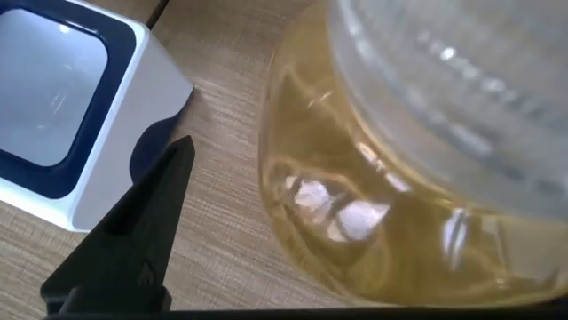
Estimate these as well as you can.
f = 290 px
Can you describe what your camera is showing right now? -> I see a clear container of yellowish liquid with a ridged translucent lid, next to a white and dark blue device on a brown wood-grain surface, with a black gripper part in the foreground.
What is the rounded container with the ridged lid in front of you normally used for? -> It is normally used for storing and pouring its contents.
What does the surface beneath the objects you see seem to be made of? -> It seems to be made of wood or a wood-look laminate.
If I'm looking through this camera, how far away is the spot at pixel <273, 292> in cm? No need to be exact. Say it as you would aloud. -> Seventeen centimetres
Compute the depth of the spot at pixel <78, 197> in camera coordinates. Use cm. No need to be exact. Say it as you would aloud. -> Thirteen centimetres
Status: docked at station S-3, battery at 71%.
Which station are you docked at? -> I am docked at station S-3.
